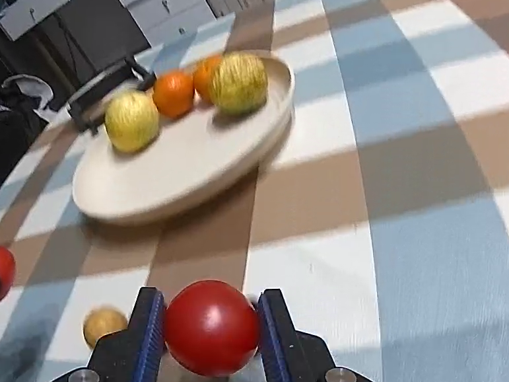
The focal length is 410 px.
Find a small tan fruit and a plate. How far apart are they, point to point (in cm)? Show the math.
Small tan fruit: at (103, 320), depth ≈ 19.7 cm
Plate: at (203, 151), depth ≈ 30.6 cm
Difference in the image plane ≈ 11.1 cm
Depth difference = 30.6 - 19.7 = 10.9 cm
Straight-line distance = √(difference in the image plane² + depth difference²) = √(11.1² + 10.9²) = 15.6 cm
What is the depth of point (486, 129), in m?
0.18
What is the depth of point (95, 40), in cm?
224.6
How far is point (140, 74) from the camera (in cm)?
50.3
